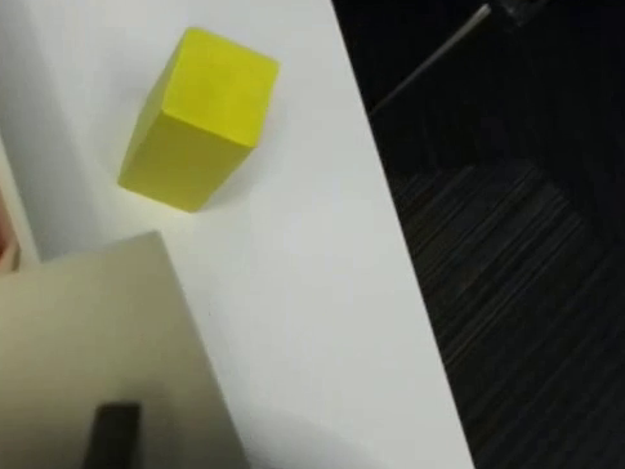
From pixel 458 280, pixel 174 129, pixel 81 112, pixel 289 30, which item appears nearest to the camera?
pixel 174 129

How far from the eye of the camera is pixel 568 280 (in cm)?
142.0

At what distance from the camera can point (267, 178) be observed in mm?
329

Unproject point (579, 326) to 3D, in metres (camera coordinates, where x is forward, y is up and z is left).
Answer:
(1.406, -0.136, -0.382)

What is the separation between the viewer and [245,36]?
13.42 inches

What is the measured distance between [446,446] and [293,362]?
0.207 ft

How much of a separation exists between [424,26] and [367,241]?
3.568 ft

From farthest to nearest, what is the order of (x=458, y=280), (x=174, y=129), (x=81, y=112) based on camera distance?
(x=458, y=280) > (x=81, y=112) > (x=174, y=129)

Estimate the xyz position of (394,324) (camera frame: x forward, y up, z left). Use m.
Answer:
(0.336, -0.032, -0.029)

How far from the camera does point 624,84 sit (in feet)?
5.143

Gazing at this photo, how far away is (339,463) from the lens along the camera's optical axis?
0.312 metres

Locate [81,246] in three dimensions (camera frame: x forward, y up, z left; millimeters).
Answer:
(294, -4, 73)

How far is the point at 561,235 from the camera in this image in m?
1.435

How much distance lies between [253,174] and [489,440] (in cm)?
104.1

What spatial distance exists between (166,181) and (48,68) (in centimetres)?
5.6

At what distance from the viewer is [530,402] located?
4.381ft

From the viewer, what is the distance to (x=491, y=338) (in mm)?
1337

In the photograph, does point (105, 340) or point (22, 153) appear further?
point (22, 153)

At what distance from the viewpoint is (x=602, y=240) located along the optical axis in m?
1.465

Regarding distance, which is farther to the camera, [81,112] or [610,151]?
[610,151]

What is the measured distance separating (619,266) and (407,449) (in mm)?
1217

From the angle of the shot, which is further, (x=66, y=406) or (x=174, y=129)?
(x=174, y=129)

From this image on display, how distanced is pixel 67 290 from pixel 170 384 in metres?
0.024
